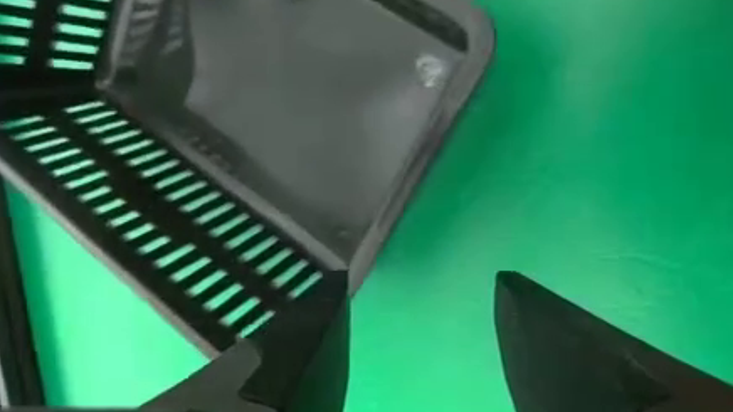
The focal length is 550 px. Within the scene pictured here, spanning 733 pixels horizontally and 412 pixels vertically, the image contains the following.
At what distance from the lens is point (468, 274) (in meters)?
0.17

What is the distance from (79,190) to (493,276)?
5.13 inches

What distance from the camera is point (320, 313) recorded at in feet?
0.27

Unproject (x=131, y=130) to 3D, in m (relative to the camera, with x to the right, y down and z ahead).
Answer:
(-0.087, -0.028, 0.203)

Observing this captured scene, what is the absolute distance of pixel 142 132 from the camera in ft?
0.67

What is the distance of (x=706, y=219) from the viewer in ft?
0.43

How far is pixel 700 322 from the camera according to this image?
0.453 ft

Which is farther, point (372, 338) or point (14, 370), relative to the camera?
point (14, 370)

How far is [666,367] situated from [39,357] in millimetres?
306

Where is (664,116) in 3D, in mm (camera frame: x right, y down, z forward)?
(73, -22, 131)

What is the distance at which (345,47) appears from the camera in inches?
6.48

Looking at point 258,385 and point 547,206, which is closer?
point 258,385

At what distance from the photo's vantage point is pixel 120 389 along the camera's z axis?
258 millimetres

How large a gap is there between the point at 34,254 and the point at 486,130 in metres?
0.23

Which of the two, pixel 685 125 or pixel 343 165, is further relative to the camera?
pixel 343 165

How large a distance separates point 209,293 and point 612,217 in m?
0.11

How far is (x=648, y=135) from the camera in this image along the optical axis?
134mm
